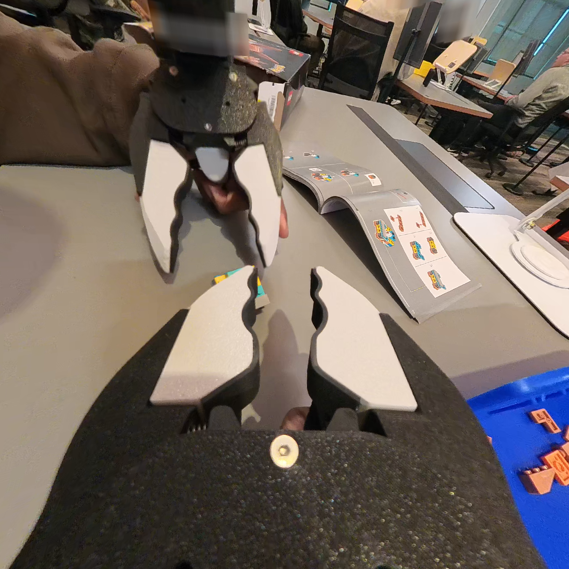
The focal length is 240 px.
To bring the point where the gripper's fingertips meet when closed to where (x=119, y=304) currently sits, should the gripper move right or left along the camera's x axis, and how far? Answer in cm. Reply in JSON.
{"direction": "left", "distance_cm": 12.2}

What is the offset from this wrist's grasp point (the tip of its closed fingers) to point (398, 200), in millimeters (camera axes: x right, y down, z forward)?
(142, -97, 154)

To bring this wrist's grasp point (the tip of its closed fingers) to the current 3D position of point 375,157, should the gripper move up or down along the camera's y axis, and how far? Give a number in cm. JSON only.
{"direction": "up", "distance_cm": 23.9}

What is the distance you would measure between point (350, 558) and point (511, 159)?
5.639 m

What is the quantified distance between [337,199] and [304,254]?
78mm

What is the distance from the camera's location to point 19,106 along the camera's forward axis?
0.706ft

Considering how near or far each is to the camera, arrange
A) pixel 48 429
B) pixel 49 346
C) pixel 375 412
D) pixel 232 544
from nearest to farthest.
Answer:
pixel 232 544
pixel 375 412
pixel 48 429
pixel 49 346

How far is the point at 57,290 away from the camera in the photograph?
0.173m

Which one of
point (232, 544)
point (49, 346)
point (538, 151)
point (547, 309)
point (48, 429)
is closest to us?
point (232, 544)

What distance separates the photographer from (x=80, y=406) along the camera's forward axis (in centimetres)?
13.6

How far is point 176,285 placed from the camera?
0.197m

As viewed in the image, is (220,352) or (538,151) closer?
(220,352)

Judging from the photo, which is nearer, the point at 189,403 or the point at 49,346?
the point at 189,403

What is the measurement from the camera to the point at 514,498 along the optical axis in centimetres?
15.3

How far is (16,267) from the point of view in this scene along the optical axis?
177mm

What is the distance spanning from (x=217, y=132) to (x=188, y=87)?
0.113ft

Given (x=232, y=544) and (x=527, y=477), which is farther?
(x=527, y=477)

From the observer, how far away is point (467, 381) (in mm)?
202

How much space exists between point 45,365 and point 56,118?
0.765 ft

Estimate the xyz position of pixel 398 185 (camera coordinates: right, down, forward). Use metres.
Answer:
(0.194, -0.170, 0.407)

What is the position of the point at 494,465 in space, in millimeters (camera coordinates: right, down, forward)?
(46, 40, 52)

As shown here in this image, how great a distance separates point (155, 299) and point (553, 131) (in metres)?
6.307

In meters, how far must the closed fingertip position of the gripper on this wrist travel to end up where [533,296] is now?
0.338

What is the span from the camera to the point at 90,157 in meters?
0.252

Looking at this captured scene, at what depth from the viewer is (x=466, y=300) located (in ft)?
0.871

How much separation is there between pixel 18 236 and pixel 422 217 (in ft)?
1.343

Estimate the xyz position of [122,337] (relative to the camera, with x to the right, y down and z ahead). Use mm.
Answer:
(-111, 37, 163)
